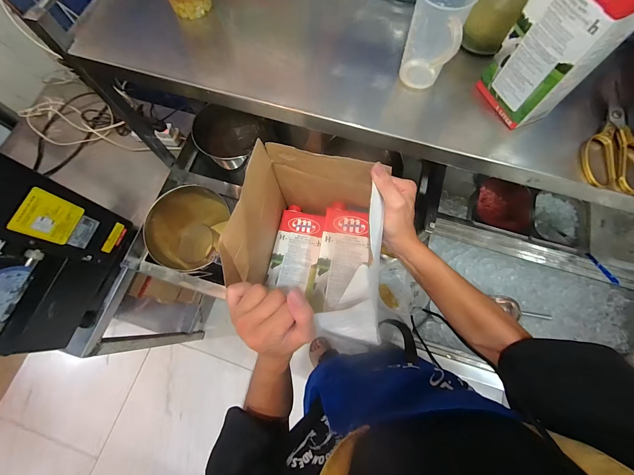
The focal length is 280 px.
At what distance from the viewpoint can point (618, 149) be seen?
38.5 centimetres

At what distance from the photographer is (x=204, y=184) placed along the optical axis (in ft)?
2.808

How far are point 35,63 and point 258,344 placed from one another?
1283mm

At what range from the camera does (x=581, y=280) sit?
91.2 cm

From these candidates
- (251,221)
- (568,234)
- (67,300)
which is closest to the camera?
(251,221)

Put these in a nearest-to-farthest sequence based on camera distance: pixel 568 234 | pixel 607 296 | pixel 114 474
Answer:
pixel 568 234 < pixel 607 296 < pixel 114 474

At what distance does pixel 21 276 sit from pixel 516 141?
3.253ft

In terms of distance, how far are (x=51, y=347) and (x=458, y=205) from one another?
4.002 ft

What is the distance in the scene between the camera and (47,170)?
2.942 feet

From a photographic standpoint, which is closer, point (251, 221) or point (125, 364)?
point (251, 221)

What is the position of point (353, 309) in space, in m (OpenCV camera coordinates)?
(0.043, 0.086, 0.332)

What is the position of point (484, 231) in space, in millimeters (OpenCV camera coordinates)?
(466, -17, 779)

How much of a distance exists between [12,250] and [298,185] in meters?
0.548

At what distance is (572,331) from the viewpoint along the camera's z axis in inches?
34.12

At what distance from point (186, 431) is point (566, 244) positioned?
5.516ft

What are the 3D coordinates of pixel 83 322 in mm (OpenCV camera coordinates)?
(-601, 220, 720)

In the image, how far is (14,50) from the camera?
34.20 inches

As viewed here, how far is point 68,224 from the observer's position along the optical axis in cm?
59.3

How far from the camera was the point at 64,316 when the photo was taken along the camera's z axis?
66.1 centimetres

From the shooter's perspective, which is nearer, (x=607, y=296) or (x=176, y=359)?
(x=607, y=296)

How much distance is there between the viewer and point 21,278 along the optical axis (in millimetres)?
555

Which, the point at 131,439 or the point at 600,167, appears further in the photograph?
the point at 131,439

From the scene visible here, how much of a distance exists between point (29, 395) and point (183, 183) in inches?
58.84
